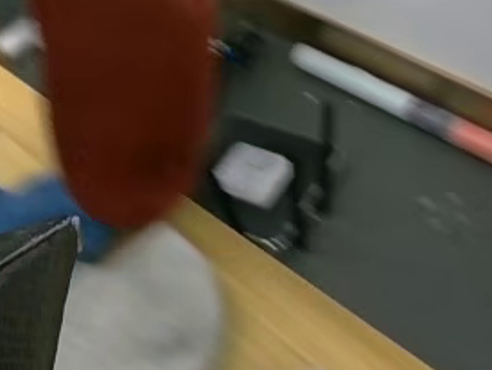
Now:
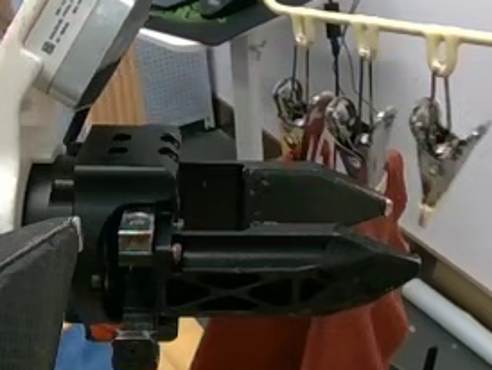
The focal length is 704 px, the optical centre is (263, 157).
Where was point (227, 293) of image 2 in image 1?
moved
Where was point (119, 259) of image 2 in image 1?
moved
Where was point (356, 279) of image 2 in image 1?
moved
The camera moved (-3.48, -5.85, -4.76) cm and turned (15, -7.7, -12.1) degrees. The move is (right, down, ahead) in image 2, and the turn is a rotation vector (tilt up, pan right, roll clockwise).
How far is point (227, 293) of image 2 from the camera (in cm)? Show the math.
Match in image 1: it moved, so can't triangulate
Depth ≈ 18.2 cm
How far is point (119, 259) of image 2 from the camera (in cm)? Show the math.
Match in image 1: it moved, so can't triangulate
Depth ≈ 17.9 cm
